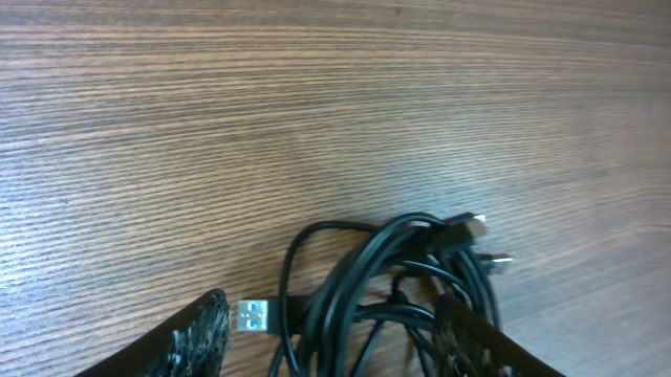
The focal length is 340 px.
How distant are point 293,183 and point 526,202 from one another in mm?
146

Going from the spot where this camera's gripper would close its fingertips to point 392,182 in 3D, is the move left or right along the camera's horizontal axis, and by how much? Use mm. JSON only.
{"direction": "right", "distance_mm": 30}

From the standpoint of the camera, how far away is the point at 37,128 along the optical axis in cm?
12.4

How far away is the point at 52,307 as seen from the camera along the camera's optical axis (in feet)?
0.39

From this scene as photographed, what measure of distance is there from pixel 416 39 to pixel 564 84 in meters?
0.12

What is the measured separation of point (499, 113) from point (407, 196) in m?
0.09

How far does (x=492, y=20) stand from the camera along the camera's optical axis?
0.22 meters

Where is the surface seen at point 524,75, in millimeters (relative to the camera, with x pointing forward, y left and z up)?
(221, -123, 74)

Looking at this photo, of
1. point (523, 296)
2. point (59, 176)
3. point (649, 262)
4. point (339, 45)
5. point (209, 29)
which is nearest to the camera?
point (59, 176)

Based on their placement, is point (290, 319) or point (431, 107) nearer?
point (290, 319)

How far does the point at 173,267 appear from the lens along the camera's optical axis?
0.438 ft

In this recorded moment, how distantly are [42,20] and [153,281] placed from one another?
0.356 feet

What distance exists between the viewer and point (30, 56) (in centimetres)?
12.6

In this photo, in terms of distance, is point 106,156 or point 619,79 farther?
point 619,79

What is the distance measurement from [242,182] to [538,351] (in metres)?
0.19

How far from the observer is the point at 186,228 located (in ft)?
0.45

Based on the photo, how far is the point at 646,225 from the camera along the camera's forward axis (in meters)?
0.25

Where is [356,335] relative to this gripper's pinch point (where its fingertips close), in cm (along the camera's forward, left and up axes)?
(6.1, -1.0, -3.4)

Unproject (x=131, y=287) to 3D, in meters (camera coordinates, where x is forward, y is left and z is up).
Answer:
(0.127, 0.077, -0.037)

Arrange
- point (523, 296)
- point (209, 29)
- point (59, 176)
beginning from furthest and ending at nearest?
1. point (523, 296)
2. point (209, 29)
3. point (59, 176)

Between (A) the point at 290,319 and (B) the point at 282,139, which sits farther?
(B) the point at 282,139

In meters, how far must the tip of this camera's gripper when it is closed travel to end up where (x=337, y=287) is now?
0.03

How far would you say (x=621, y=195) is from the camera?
0.24 metres

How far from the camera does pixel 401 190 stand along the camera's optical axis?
0.576 feet

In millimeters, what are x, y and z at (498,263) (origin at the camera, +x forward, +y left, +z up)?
(191, -91, -42)

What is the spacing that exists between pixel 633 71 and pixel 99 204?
36.8 centimetres

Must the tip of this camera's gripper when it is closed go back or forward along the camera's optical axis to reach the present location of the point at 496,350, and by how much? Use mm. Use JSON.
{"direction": "back", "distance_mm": 32}
